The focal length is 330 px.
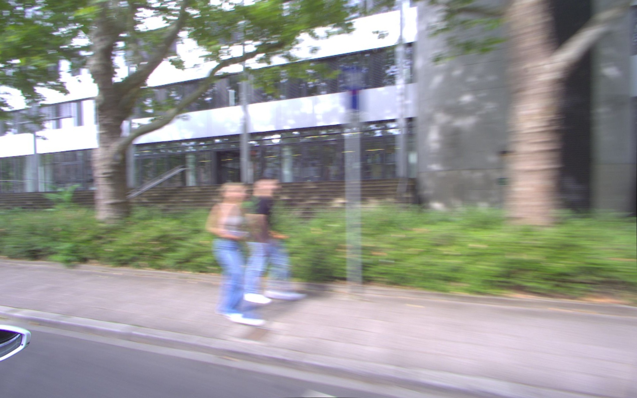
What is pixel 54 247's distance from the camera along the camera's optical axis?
712cm

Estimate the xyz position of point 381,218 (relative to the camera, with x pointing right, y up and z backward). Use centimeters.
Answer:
(121, -26, -637)

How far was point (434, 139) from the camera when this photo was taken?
40.3ft

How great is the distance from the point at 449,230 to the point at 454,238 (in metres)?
0.15

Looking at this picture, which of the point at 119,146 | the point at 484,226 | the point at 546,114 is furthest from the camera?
the point at 119,146

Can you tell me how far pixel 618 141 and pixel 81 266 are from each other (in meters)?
15.2

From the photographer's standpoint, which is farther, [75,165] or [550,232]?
[75,165]

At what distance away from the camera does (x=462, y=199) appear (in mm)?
11772

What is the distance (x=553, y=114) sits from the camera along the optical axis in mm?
4426

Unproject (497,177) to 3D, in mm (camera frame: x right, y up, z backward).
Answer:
(6246, 929, -11406)

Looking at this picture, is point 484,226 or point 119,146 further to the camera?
point 119,146

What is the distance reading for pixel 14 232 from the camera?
779cm

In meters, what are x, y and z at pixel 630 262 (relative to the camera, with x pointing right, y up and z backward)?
(3.92, -0.69, -4.09)

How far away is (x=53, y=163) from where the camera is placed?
88.0 ft

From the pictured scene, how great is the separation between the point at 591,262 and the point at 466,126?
8.62 m

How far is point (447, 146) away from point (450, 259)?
8.16 metres

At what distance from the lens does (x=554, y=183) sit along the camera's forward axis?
4672mm

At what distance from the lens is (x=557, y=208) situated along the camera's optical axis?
4726mm

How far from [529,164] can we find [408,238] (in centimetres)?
201

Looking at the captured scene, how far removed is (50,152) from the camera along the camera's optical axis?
2693cm

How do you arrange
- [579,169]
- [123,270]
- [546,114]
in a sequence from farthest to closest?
[579,169]
[123,270]
[546,114]

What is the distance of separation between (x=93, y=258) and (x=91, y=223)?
0.83 metres

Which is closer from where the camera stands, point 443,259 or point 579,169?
point 443,259
